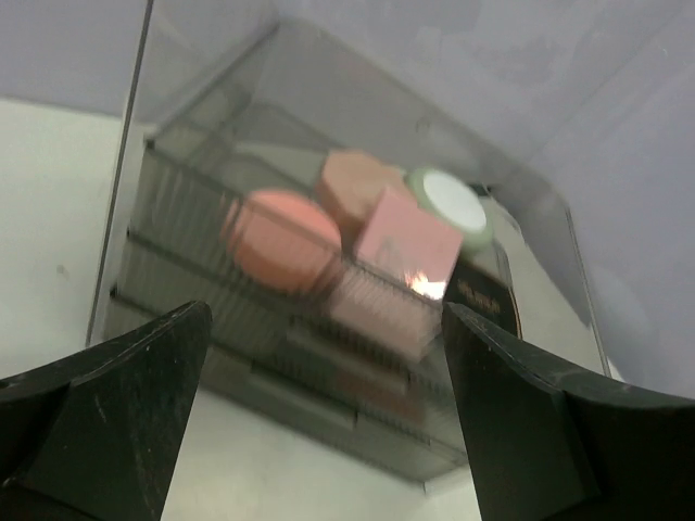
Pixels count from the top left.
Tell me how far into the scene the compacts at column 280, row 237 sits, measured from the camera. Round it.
0.18 meters
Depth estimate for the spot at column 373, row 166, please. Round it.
0.26 meters
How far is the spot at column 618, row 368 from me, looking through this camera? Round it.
0.60 meters
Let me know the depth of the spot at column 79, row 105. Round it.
0.36 meters
